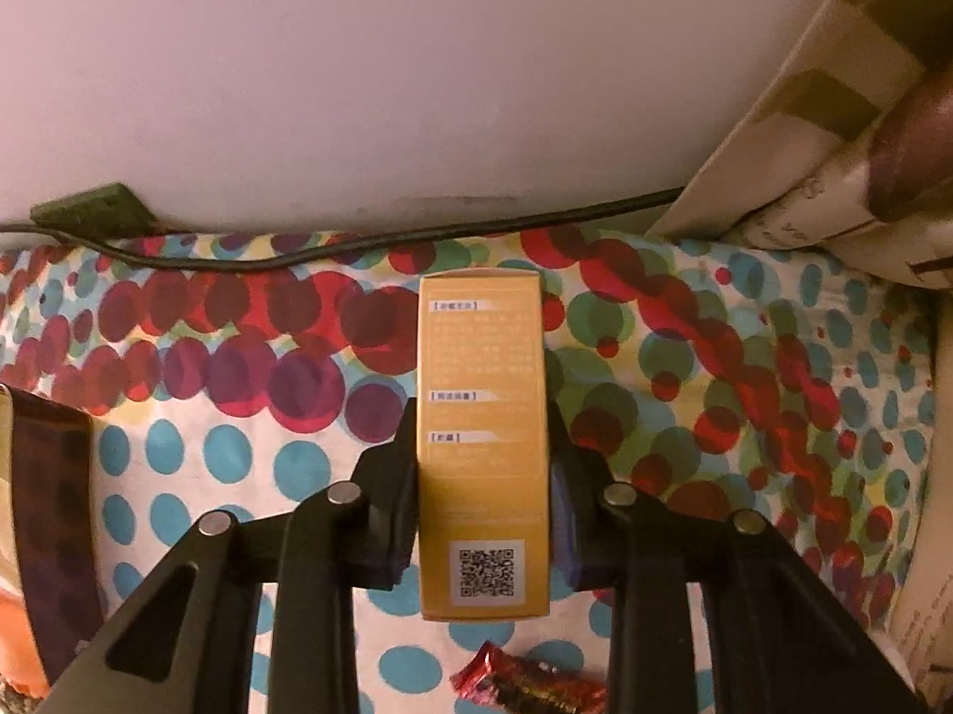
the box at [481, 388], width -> about 30 millimeters
